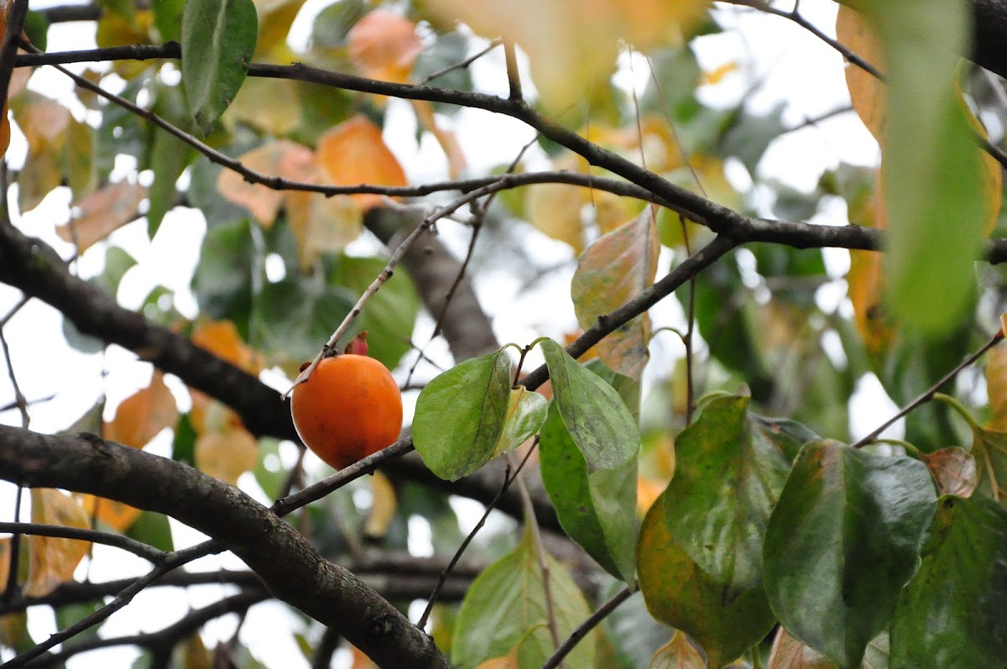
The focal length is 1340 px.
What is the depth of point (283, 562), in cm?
56.1
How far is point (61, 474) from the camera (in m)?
0.50
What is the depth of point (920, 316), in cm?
35.4
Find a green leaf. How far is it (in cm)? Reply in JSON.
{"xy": [724, 489], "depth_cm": 63.1}
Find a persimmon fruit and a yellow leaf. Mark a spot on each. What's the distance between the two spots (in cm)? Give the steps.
Persimmon fruit: pixel (347, 407), depth ≈ 61.5 cm
Yellow leaf: pixel (616, 287), depth ≈ 69.9 cm
Gap in the image plane ≈ 14.3 cm
Depth gap = 69.9 − 61.5 = 8.4 cm
Distance = √(gap in the image plane² + depth gap²) = √(14.3² + 8.4²) = 16.6 cm
